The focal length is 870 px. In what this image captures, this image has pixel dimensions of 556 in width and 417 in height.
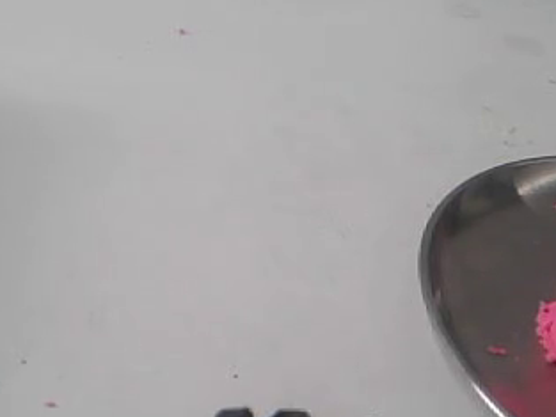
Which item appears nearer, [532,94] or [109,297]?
[109,297]

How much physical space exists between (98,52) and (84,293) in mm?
236

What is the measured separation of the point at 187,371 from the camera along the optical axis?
331 millimetres

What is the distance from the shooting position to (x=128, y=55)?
0.55 metres

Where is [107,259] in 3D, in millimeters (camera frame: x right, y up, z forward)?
(-75, -23, 381)

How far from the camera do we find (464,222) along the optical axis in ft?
1.40

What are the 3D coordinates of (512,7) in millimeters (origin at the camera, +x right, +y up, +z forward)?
(186, 159, 710)

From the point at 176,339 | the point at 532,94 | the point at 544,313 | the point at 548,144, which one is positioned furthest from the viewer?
the point at 532,94

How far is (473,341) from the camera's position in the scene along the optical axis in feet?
1.20

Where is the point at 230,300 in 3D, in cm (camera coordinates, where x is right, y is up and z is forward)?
(-2.0, -3.9, 36.8)

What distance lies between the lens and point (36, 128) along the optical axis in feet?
1.52

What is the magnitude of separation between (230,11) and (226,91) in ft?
0.42

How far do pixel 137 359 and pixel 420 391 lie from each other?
4.33 inches

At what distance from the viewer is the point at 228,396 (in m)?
0.32

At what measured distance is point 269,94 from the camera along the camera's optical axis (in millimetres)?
534

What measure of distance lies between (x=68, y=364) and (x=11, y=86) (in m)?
0.23

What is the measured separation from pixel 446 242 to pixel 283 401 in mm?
129

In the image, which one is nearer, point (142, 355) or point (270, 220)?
point (142, 355)

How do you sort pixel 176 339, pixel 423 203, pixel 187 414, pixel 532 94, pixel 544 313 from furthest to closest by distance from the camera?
pixel 532 94 > pixel 423 203 > pixel 544 313 > pixel 176 339 > pixel 187 414

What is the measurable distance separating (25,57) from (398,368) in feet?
1.03

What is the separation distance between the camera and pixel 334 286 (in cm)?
38.6

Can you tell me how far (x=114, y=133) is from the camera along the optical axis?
18.48 inches
